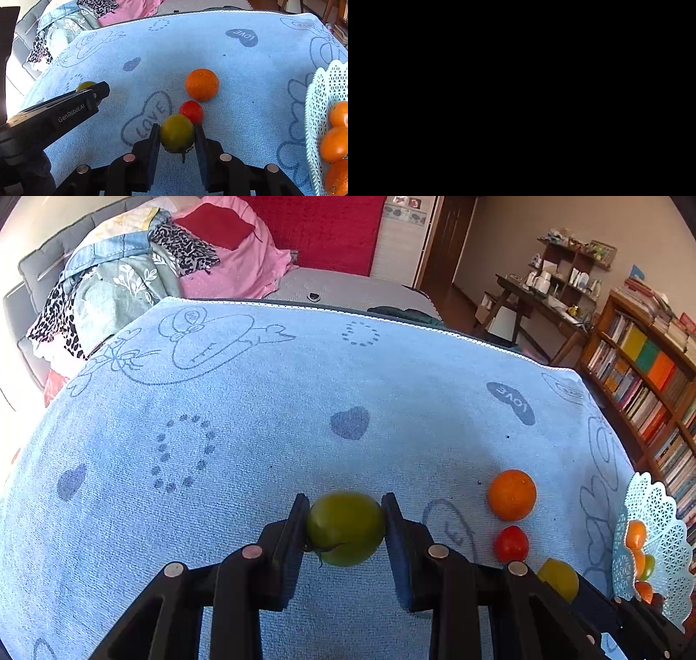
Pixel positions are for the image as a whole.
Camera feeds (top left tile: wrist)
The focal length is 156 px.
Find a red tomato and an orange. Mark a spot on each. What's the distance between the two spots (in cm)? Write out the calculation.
Red tomato: pixel (192, 112), depth ≈ 15.8 cm
Orange: pixel (202, 84), depth ≈ 17.2 cm
Difference across the image ≈ 3.1 cm
Depth difference = 17.2 - 15.8 = 1.4 cm
Straight-line distance = √(difference across the image² + depth difference²) = √(3.1² + 1.4²) = 3.4 cm
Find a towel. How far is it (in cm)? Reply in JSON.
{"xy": [241, 76], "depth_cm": 20.3}
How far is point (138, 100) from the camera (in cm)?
20.7
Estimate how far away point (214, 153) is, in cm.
8.1
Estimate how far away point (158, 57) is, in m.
0.27
